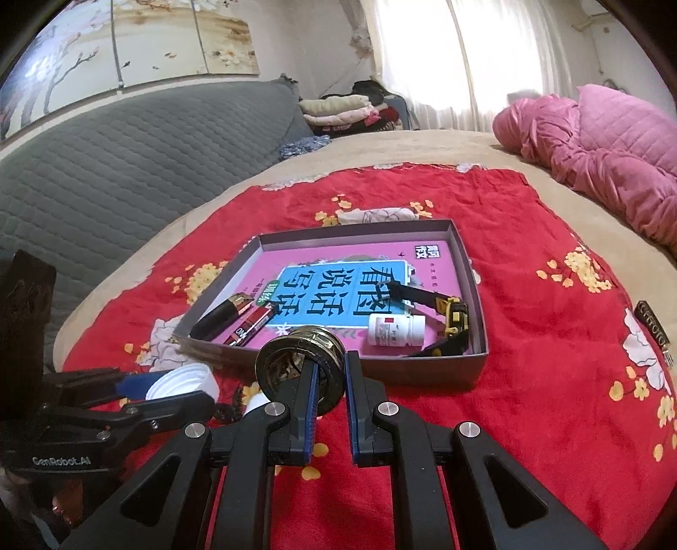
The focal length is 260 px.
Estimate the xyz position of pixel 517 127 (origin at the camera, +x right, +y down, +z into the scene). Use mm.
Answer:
(671, -597, 635)

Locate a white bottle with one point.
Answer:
[254,404]

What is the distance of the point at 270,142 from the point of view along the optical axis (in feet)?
4.18

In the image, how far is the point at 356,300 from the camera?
275mm

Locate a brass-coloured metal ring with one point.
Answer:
[291, 364]

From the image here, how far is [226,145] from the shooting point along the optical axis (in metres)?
0.99

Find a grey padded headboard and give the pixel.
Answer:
[126,168]

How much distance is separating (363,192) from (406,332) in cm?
38.4

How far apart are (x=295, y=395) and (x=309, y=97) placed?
2.81 metres

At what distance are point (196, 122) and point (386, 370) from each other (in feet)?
3.88

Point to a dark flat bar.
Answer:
[653,326]

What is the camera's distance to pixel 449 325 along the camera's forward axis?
0.572 feet

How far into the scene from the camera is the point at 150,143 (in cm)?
64.9

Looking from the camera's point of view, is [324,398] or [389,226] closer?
[324,398]

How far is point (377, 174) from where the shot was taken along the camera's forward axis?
1.976 ft

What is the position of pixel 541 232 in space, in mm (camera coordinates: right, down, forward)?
(330, -93, 311)

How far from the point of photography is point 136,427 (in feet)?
0.27

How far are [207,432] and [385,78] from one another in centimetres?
299.0

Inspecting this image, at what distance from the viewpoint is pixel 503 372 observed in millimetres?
168

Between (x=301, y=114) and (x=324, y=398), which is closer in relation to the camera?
(x=324, y=398)

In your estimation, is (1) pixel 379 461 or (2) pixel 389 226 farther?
(2) pixel 389 226
